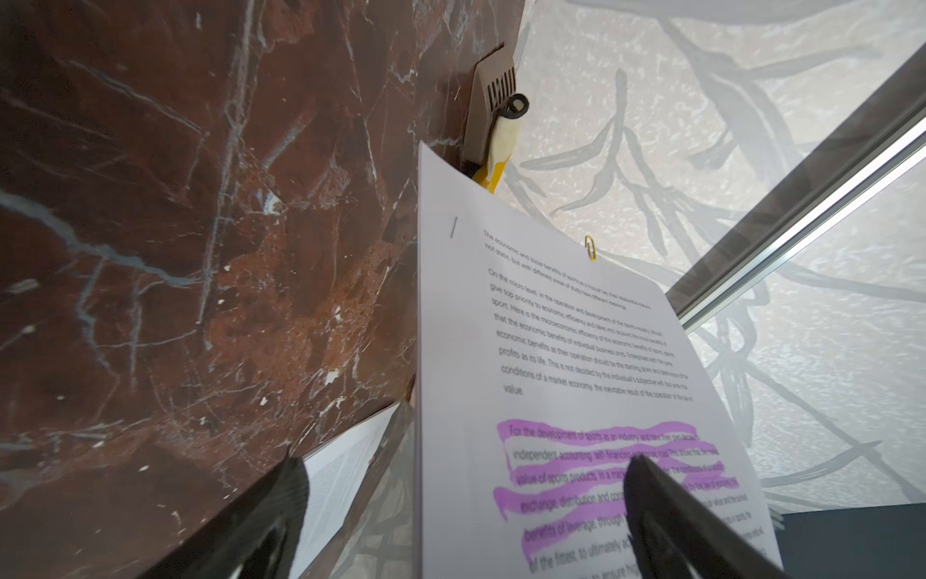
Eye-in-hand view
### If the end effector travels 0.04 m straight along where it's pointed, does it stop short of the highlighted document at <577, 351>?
Yes.

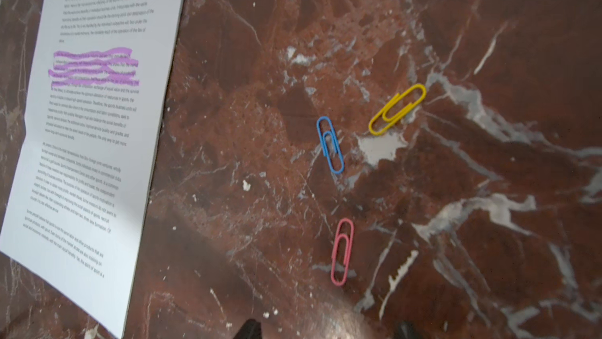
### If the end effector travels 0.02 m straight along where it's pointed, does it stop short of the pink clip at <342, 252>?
Yes.

